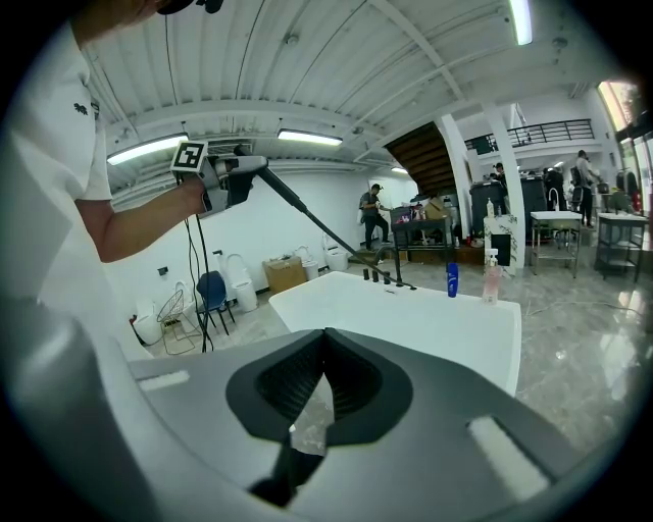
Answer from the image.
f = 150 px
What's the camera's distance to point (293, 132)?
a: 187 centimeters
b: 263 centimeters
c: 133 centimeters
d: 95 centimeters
a: 187 centimeters
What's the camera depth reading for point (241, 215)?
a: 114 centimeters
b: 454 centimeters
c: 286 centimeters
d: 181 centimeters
c: 286 centimeters
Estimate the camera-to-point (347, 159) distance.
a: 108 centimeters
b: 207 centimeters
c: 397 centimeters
c: 397 centimeters
